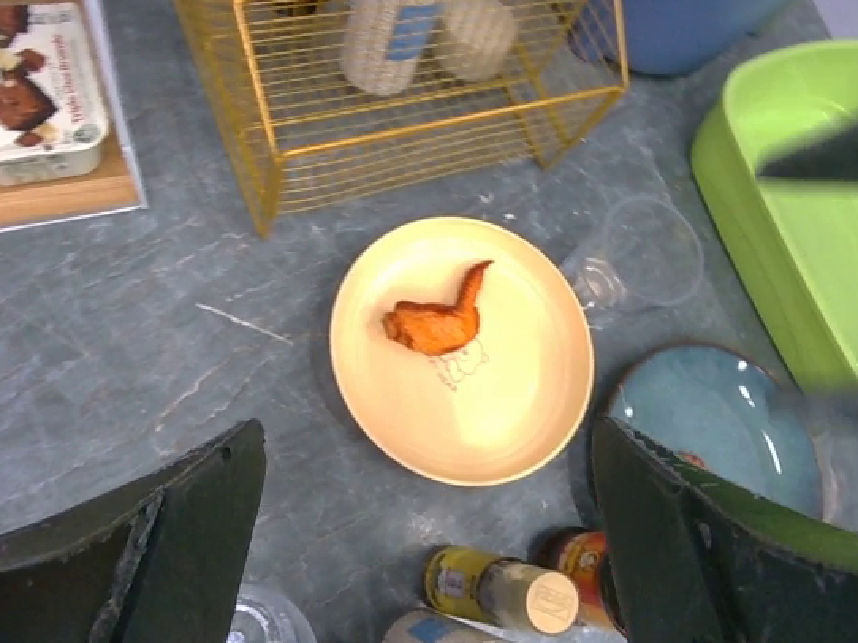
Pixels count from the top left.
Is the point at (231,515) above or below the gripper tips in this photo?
In the photo, the point at (231,515) is below the gripper tips.
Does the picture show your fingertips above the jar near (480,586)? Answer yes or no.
Yes.
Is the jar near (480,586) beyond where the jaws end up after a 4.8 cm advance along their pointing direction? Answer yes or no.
No.
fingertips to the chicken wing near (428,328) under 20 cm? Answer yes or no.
No.
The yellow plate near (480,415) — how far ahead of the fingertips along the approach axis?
Estimated 18.0 cm.
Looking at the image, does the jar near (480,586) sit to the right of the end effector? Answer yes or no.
Yes.
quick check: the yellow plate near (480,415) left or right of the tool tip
I'd say right.
